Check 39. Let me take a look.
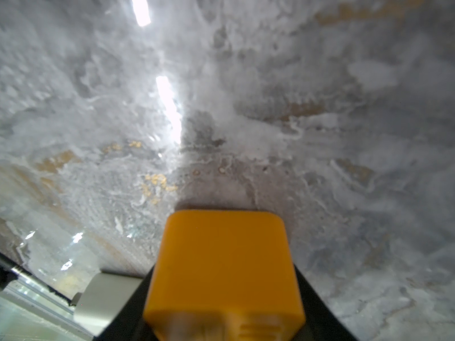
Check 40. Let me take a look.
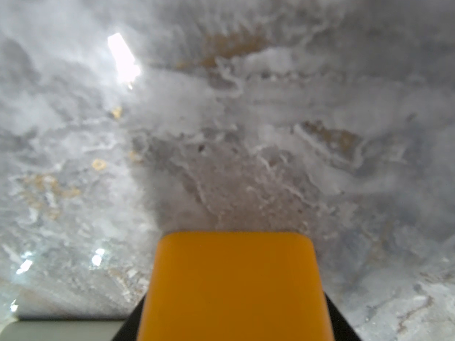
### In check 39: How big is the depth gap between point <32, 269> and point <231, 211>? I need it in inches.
about 2.9 in

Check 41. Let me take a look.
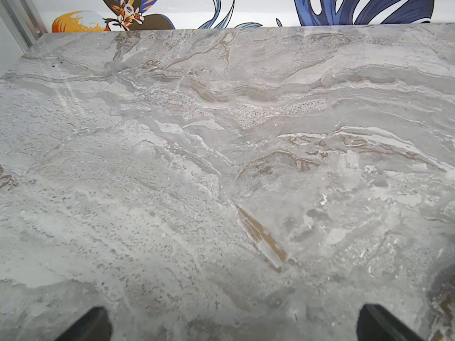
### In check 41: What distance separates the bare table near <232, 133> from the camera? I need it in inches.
about 9.3 in

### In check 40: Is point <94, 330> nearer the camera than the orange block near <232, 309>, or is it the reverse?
the orange block near <232, 309>

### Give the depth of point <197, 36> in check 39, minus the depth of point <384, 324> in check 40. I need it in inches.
-2.6 in

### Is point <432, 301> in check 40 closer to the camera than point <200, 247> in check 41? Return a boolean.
true

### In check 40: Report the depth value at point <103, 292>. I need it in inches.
about 3.7 in

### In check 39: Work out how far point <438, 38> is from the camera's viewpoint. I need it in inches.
about 1.5 in

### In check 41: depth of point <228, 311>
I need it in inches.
about 5.8 in

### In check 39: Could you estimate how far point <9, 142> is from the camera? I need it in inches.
about 2.8 in

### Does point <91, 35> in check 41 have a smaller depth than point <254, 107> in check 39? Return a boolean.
false

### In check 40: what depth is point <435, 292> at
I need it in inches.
about 3.4 in

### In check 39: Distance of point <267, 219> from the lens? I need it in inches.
about 2.8 in

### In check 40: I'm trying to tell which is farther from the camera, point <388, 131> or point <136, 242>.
point <136, 242>

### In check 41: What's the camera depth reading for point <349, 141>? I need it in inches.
about 8.8 in

